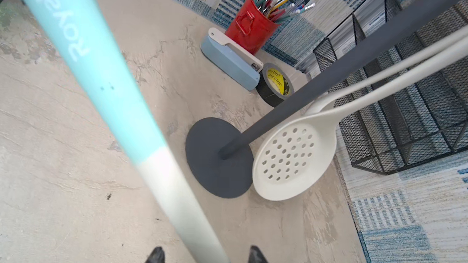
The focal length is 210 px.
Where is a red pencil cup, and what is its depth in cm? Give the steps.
Location: (250, 31)
Edge pixels: (236, 14), (269, 37)
Size in the image = √((269 − 236)² + (37 − 14)²) = 40 px
Physical size ≈ 8.5 cm
Depth = focal length × physical size ÷ size in the image = 210 × 8.5 ÷ 40 = 44.6 cm
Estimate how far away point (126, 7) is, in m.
0.410
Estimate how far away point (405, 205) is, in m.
0.450
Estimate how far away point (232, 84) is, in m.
0.477
